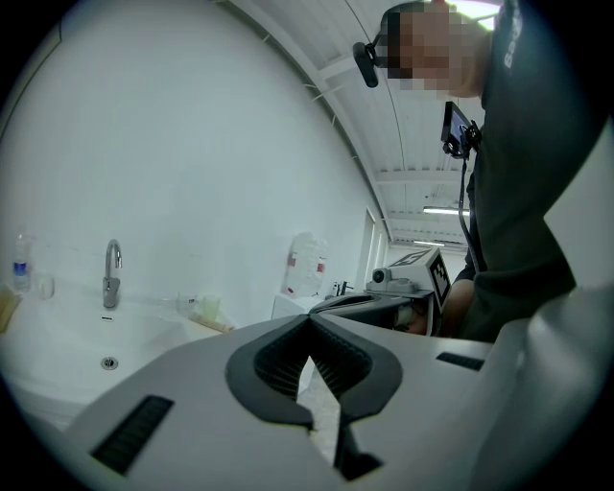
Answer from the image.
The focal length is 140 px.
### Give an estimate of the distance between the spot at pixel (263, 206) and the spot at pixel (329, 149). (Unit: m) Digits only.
1.037

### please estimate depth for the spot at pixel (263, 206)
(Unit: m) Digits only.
0.841

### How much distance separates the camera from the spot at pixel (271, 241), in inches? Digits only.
36.3

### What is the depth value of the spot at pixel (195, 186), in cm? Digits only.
53.0

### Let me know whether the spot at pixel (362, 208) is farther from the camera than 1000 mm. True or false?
true

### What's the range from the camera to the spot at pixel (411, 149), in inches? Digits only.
60.7

